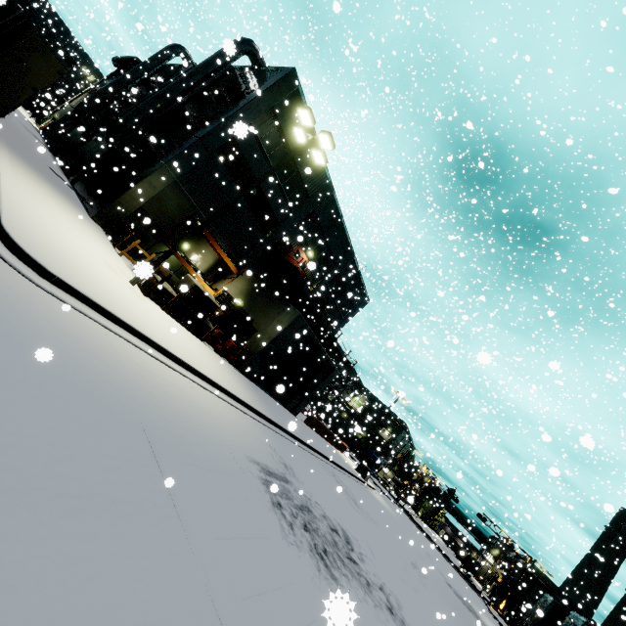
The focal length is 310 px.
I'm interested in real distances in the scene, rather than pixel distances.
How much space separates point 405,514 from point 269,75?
60.8 m

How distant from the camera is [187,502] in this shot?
15.0 feet

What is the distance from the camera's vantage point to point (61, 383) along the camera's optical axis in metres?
4.29

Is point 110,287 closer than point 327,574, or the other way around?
point 327,574

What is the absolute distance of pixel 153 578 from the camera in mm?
3123

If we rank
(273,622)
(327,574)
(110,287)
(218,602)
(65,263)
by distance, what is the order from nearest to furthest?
1. (218,602)
2. (273,622)
3. (327,574)
4. (65,263)
5. (110,287)

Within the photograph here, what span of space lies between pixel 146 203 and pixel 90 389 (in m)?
16.6

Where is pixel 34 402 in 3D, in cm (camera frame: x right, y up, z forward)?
(-324, -104, 364)

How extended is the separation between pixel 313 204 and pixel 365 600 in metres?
23.9

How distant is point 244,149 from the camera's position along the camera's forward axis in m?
20.0

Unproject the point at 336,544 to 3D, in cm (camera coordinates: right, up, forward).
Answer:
(69, -662, 896)

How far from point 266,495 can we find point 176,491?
3417mm

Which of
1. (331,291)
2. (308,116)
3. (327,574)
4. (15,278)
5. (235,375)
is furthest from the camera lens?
(331,291)

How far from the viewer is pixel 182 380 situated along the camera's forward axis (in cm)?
896

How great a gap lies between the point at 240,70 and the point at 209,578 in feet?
97.1

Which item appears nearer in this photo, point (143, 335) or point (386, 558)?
point (143, 335)

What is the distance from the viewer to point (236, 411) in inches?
447

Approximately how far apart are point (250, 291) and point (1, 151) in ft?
43.3

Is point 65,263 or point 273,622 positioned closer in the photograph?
point 273,622

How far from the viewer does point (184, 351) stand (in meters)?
10.6

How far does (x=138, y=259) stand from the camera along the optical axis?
19.2 m

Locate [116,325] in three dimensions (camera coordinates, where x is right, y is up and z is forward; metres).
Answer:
(-4.84, -0.30, 7.73)

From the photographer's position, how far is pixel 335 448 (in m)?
34.0
